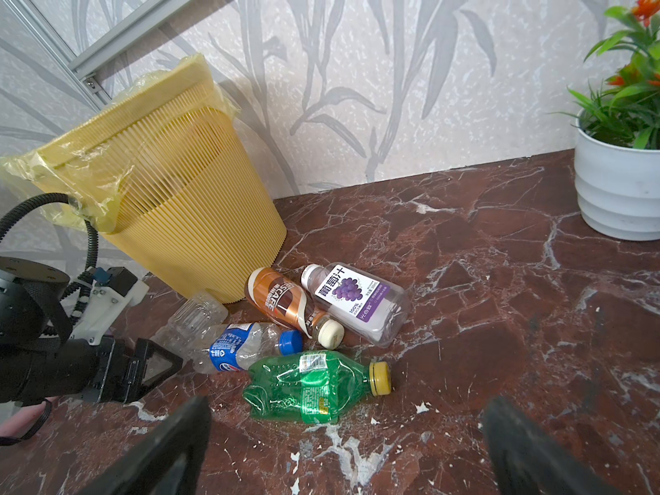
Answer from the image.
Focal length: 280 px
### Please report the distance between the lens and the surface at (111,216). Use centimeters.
roughly 35 cm

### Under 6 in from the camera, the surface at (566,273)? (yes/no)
no

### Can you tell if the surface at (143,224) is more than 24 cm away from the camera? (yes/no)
yes

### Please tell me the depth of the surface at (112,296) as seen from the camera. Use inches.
roughly 14 in

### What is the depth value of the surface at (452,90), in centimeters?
roughly 45 cm

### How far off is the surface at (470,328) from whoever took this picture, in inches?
roughly 12 in

